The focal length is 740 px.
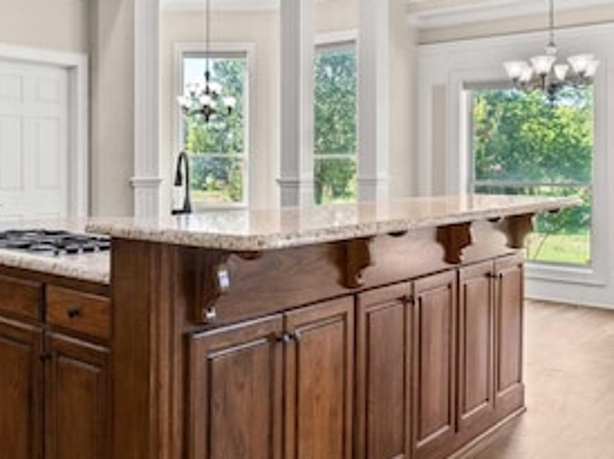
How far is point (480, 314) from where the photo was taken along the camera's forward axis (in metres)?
3.48

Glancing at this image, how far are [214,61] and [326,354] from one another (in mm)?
7590

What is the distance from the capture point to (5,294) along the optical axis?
239 centimetres

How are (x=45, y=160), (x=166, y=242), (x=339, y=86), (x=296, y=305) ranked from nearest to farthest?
1. (x=166, y=242)
2. (x=296, y=305)
3. (x=45, y=160)
4. (x=339, y=86)

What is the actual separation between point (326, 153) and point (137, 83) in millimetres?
4252

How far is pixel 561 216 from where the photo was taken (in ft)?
23.7

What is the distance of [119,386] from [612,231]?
228 inches

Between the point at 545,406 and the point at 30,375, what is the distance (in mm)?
2791

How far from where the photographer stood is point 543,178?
730 cm

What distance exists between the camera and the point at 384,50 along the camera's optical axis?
271 inches

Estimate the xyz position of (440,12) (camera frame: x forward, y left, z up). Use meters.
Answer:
(7.27, -1.26, 2.11)

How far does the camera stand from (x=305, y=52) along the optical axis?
18.9 ft

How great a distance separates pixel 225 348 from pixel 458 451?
5.56 feet

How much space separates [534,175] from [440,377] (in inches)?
181

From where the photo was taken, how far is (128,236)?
182 cm

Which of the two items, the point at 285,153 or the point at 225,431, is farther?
the point at 285,153

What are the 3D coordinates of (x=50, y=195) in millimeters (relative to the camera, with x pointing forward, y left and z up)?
(5603, 2015, 259)

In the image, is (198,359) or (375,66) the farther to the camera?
(375,66)

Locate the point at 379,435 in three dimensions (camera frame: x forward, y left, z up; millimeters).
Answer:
(2794, -236, -714)

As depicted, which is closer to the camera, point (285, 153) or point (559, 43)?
point (285, 153)

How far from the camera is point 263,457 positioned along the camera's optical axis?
2.23 meters

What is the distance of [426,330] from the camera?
3026 millimetres

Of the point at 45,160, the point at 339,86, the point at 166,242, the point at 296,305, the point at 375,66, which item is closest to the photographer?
the point at 166,242
